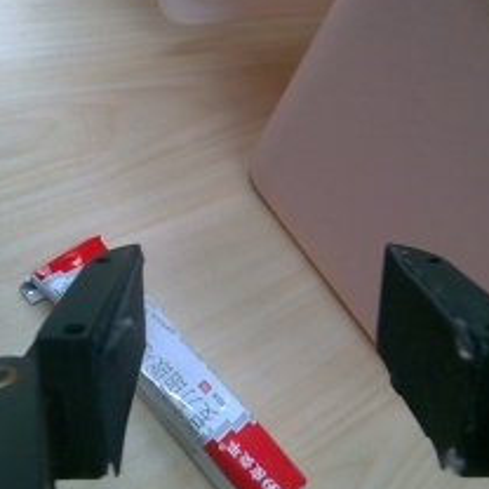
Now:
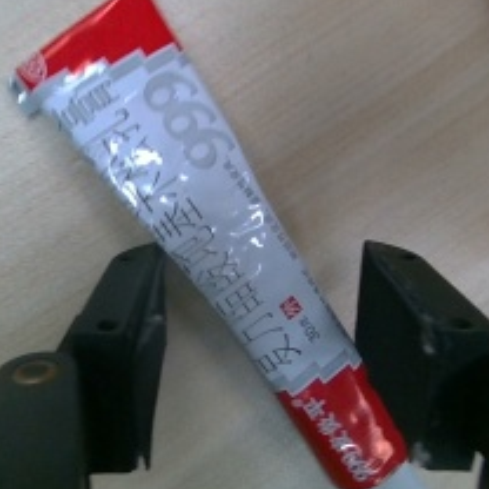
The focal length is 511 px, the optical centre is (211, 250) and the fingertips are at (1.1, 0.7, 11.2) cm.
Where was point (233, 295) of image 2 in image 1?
[168, 379]
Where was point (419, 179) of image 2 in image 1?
[282, 338]
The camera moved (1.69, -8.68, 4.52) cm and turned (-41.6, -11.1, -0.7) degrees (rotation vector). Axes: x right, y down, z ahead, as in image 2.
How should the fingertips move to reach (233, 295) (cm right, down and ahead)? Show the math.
Match in image 1: (168, 379)
Lens distortion: small
With the camera's turn undone = (168, 379) rotated by (41.6, 11.1, 0.7) degrees = (274, -17)
Disparity in y = -17 - 295 = -312 px
Pixels from centre = -17 - 250 = -267 px
Depth = (focal length * move down - pixels from centre * move ahead) / disparity = (511 * (-8.68) - (-267) * 4.52) / (-312) = (-4435.48 - (-1206.84)) / (-312) = -3228.64 / (-312) = 10.3 cm
Right of the camera = (x - centre x) * depth / focal length = (233 - 211) * 10.3 / 511 = 0.4 cm
Down from the camera = (y - centre y) * depth / focal length = (295 - 250) * 10.3 / 511 = 0.9 cm
From the fingertips = (right, down, depth) - fingertips = (0.4, 0.9, 10.3) - (1.1, 0.7, 11.2) = (-0.7, 0.2, -0.9) cm
Between the fingers? yes
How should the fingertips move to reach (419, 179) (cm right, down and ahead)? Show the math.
Match in image 1: (282, 338)
Lens distortion: small
With the camera's turn undone = (282, 338) rotated by (41.6, 11.1, 0.7) degrees = (414, -73)
Disparity in y = -73 - 179 = -252 px
Pixels from centre = -73 - 250 = -323 px
Depth = (focal length * move down - pixels from centre * move ahead) / disparity = (511 * (-8.68) - (-323) * 4.52) / (-252) = (-4435.48 - (-1459.96)) / (-252) = -2975.52 / (-252) = 11.8 cm
Right of the camera = (x - centre x) * depth / focal length = (419 - 211) * 11.8 / 511 = 4.8 cm
Down from the camera = (y - centre y) * depth / focal length = (179 - 250) * 11.8 / 511 = -1.6 cm
From the fingertips = (right, down, depth) - fingertips = (4.8, -1.6, 11.8) - (1.1, 0.7, 11.2) = (3.7, -2.3, 0.6) cm
Between the fingers? no
